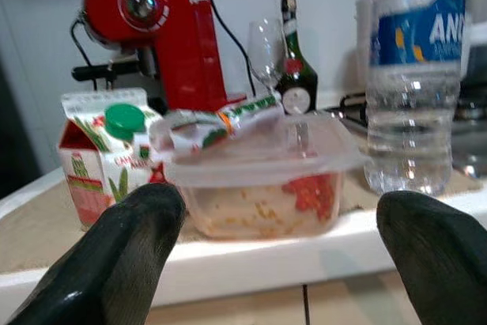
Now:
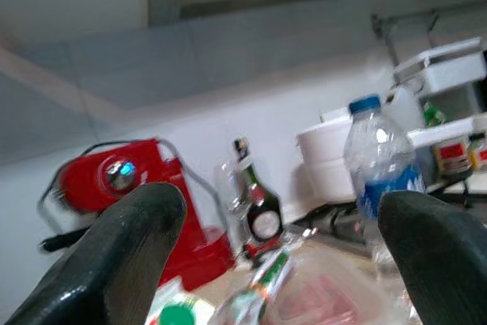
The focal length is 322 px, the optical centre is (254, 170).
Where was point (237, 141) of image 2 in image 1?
[285, 0]
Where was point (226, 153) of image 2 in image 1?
[273, 17]
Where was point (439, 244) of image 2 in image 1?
on the gripper
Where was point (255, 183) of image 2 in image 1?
[293, 53]
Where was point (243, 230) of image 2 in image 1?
hidden
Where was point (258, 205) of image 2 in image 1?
[292, 78]
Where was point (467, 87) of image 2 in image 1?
out of view
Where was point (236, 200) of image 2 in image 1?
[269, 67]
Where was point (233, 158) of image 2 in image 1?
[280, 25]
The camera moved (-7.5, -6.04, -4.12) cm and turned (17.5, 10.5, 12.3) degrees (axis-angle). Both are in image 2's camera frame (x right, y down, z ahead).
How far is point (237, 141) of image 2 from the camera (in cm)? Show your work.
Match in image 1: (285, 0)
Lens distortion: small
With the camera's turn undone = (285, 0) rotated by (-17.5, -10.5, -12.3) degrees = (202, 114)
Parallax in x = 202 - 237 = -35 px
Pixels from centre = 202 - 254 = -52 px
Depth = (focal length · move right - pixels from centre · move ahead) / parallax = (322 · (-7.5) - (-52) · (-4.12)) / (-35) = (-2415 - 214.24) / (-35) = -2629.24 / (-35) = 75.1 cm
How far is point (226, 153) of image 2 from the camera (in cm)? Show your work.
Match in image 1: (273, 17)
Lens distortion: small
With the camera's turn undone = (273, 17) rotated by (-17.5, -10.5, -12.3) degrees = (194, 129)
Parallax in x = 194 - 226 = -32 px
Pixels from centre = 194 - 254 = -60 px
Depth = (focal length · move right - pixels from centre · move ahead) / parallax = (322 · (-7.5) - (-60) · (-4.12)) / (-32) = (-2415 - 247.2) / (-32) = -2662.2 / (-32) = 83.2 cm
